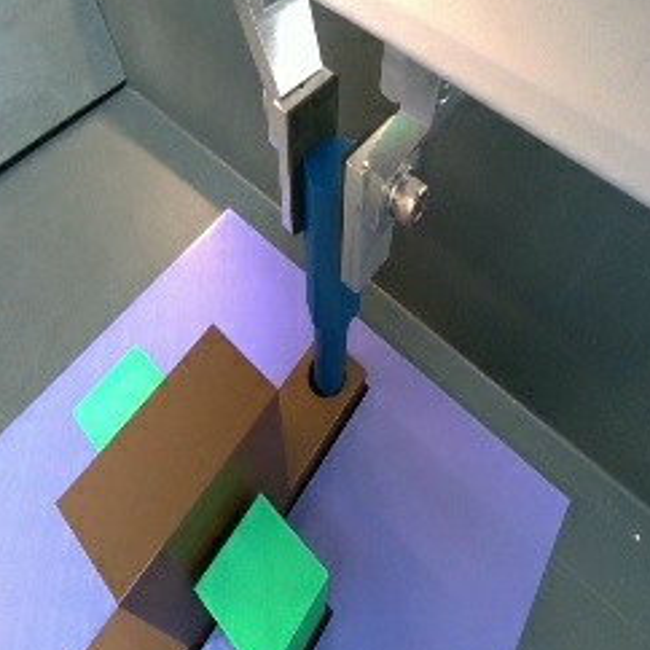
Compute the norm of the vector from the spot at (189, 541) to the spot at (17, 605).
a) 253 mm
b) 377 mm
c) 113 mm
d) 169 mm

c) 113 mm

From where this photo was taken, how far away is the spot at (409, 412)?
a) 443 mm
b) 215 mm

b) 215 mm

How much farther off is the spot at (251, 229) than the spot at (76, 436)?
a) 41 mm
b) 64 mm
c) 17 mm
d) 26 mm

b) 64 mm

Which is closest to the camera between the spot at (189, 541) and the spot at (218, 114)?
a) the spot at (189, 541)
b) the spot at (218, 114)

a) the spot at (189, 541)

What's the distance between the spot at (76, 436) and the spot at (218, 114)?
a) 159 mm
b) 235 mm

b) 235 mm

